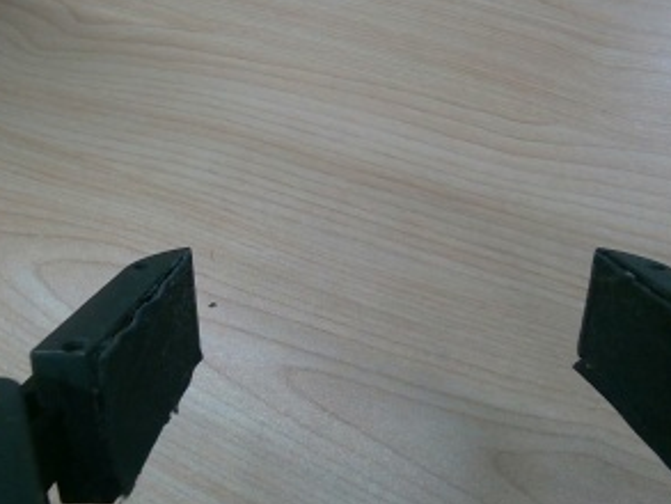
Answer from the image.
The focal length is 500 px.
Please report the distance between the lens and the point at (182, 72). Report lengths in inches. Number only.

8.4

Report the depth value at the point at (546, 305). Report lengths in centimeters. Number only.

14.7

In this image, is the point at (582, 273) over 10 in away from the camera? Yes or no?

No.

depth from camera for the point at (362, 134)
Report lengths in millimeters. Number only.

190

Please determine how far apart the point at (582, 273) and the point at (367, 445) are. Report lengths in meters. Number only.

0.084

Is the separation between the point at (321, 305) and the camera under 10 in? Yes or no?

Yes.

